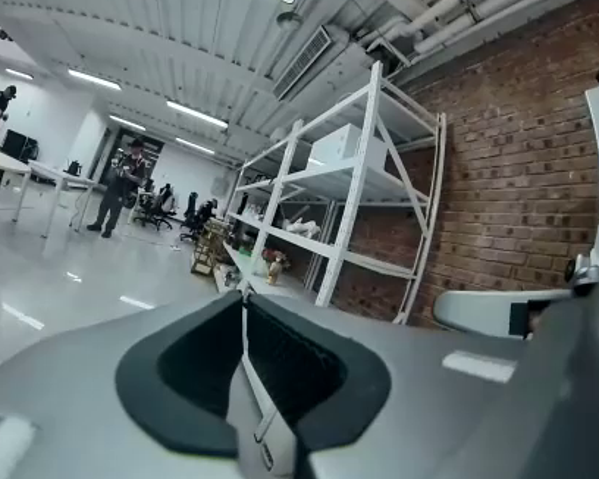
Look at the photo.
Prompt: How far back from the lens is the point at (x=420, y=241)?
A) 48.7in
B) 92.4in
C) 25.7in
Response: A

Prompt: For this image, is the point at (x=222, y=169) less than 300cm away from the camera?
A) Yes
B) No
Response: B

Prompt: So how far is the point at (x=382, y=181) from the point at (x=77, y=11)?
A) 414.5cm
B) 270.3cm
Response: A

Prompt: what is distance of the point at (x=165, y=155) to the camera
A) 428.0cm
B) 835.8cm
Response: A

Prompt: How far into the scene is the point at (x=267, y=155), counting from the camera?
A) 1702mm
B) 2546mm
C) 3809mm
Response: B

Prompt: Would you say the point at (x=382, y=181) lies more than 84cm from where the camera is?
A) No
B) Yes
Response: B

